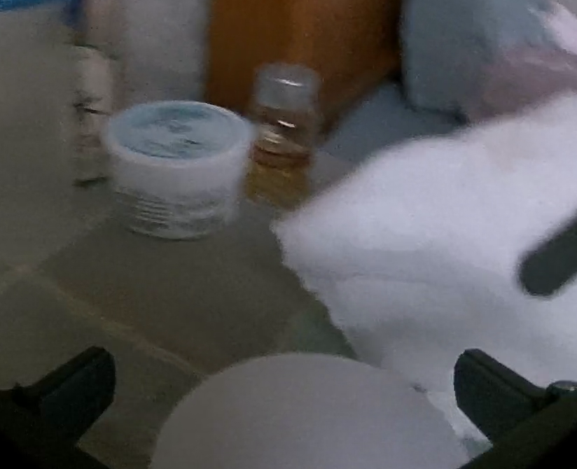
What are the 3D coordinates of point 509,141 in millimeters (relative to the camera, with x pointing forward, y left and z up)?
(192, -87, 36)

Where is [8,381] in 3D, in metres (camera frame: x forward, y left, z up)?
(0.231, 0.142, -0.075)

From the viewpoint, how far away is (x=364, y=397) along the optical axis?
6.68 inches

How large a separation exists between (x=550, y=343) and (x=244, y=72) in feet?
1.535

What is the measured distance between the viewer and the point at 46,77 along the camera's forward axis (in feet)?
0.788

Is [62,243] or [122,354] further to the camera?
[62,243]

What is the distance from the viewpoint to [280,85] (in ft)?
1.085

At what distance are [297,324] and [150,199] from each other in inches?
4.65

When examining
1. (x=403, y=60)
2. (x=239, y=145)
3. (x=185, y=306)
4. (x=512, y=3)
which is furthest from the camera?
(x=512, y=3)

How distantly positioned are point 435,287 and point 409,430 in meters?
0.058

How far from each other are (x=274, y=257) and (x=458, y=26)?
631mm

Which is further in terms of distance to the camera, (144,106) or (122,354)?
(144,106)

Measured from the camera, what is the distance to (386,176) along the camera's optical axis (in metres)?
0.196

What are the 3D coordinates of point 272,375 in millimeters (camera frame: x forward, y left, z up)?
(173, 5, -47)

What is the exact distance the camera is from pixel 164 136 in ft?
1.080

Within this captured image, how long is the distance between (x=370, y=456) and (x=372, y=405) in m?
0.020

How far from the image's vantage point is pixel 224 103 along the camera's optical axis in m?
0.603

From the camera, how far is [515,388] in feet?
0.344

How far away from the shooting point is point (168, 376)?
0.836 ft

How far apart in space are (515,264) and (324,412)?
0.292 ft

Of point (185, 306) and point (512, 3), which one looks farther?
point (512, 3)

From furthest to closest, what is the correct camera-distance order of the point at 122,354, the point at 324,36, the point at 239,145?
the point at 324,36 > the point at 239,145 > the point at 122,354

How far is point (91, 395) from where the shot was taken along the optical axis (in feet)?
0.375
